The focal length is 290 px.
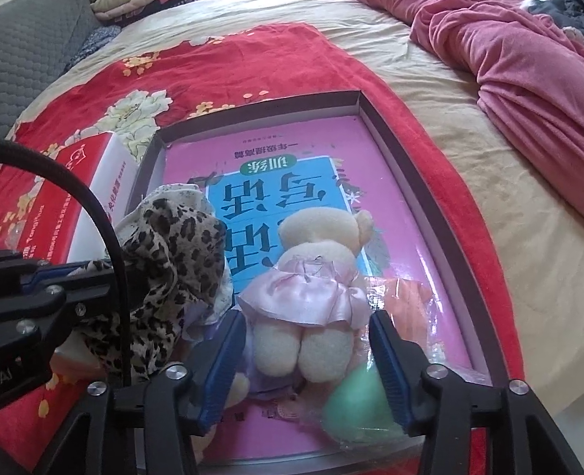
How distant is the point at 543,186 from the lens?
0.221 metres

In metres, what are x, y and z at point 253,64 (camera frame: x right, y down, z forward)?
(-0.069, -0.291, 0.413)

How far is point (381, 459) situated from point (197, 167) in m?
0.275

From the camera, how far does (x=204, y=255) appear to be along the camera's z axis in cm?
13.8

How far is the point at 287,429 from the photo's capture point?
135 millimetres

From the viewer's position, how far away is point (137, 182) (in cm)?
22.6

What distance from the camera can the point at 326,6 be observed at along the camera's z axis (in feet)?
2.325

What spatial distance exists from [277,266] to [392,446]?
115 millimetres

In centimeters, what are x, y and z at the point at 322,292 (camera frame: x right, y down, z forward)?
(1.3, 2.5, 12.5)

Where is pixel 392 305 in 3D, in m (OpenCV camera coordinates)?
(0.058, 0.040, 0.155)

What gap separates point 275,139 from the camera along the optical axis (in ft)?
0.892

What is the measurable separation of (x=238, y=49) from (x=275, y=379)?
54.7 cm

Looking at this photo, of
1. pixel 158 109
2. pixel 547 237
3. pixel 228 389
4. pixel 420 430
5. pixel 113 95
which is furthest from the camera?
pixel 113 95

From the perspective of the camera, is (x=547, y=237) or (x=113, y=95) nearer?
(x=547, y=237)

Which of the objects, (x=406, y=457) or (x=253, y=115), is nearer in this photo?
(x=406, y=457)

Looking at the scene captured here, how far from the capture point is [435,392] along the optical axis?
0.064 metres

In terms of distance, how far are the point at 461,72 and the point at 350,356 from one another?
525 mm

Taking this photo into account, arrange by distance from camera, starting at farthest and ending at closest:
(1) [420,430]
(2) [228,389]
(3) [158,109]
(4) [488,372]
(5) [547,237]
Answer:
(3) [158,109] → (5) [547,237] → (4) [488,372] → (2) [228,389] → (1) [420,430]

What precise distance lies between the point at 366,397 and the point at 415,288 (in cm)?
8.0

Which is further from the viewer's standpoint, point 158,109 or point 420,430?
point 158,109

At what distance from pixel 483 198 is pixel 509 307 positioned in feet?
0.362

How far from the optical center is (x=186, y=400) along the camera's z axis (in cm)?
6.6

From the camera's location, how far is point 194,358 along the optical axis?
0.273 ft
